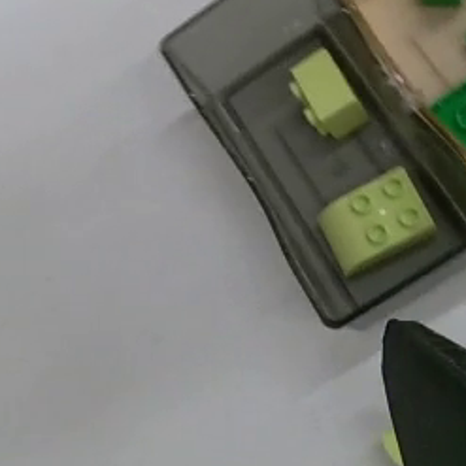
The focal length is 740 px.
Is the pale yellow-green plastic brick at <376, 221> small enough across to fit between gripper fingers set to 3.7 inches? Write 1 for yes and 0 for no.

1

Holding the camera still, in which sideways direction must the pale yellow-green plastic brick at <376, 221> be moved to be centred in the image?

Left.

